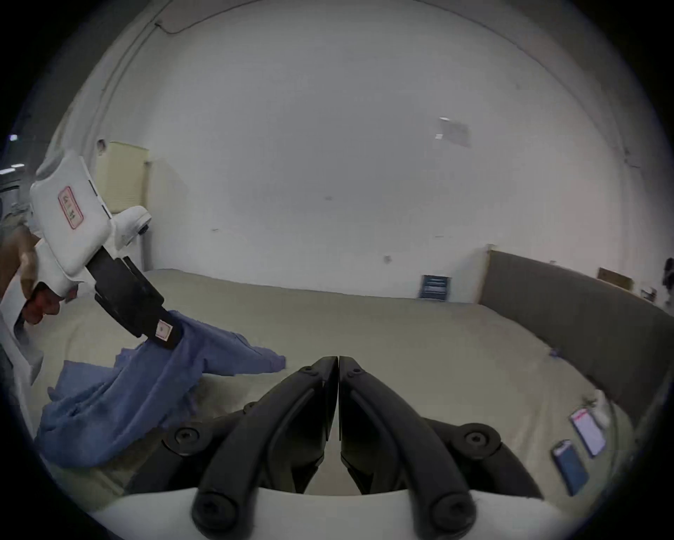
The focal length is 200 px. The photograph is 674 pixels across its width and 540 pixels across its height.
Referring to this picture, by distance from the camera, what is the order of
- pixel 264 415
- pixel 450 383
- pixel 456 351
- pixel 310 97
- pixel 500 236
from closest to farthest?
pixel 264 415 → pixel 450 383 → pixel 456 351 → pixel 310 97 → pixel 500 236

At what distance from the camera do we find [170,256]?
1.017m

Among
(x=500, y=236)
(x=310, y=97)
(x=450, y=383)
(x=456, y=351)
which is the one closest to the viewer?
(x=450, y=383)

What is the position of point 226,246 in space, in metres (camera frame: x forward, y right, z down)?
(1.000, -0.620, -0.131)

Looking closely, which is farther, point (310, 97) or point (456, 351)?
point (310, 97)

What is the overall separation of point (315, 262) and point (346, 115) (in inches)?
31.67

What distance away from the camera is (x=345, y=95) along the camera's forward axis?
0.811 metres

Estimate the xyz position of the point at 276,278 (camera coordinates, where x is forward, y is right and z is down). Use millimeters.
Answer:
(1028, -323, 43)

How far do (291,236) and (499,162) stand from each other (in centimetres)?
134.8

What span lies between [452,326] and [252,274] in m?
0.987

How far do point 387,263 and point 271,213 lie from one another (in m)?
0.647

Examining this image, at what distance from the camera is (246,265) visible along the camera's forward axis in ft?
3.342

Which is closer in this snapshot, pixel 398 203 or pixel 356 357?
pixel 356 357

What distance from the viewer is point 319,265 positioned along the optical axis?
1.012 m

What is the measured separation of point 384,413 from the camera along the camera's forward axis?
2.20 inches

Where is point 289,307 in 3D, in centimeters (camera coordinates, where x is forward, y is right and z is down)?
(74.5, -18.5, 14.1)

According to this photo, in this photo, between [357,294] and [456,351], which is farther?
[357,294]

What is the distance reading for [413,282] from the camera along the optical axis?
1.024 meters

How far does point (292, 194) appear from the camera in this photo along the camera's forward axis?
0.940 meters

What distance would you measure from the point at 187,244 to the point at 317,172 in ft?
2.931

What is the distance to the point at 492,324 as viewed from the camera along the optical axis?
2.097ft

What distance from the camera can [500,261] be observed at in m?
0.796

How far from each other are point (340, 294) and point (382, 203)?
1.621 feet
